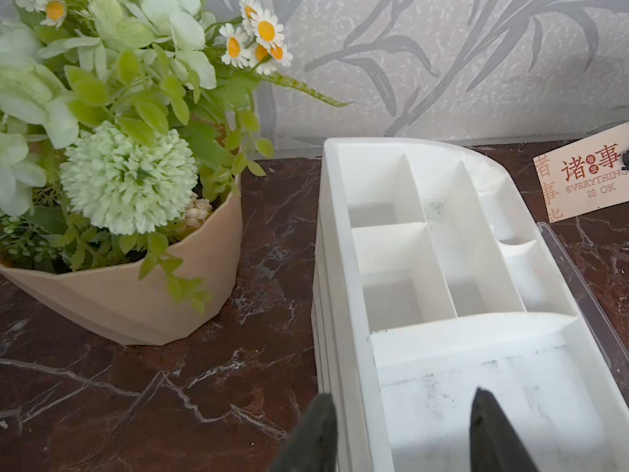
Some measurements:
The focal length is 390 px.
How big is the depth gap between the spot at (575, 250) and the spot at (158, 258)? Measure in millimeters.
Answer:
250 millimetres.
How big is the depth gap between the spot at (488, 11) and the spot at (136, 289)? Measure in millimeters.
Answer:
163 millimetres.
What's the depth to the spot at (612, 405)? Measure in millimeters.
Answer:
218 millimetres.
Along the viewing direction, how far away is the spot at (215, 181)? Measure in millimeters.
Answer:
354 millimetres.
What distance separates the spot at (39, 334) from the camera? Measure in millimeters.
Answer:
482 millimetres.
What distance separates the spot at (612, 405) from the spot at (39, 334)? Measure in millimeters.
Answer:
525 millimetres.
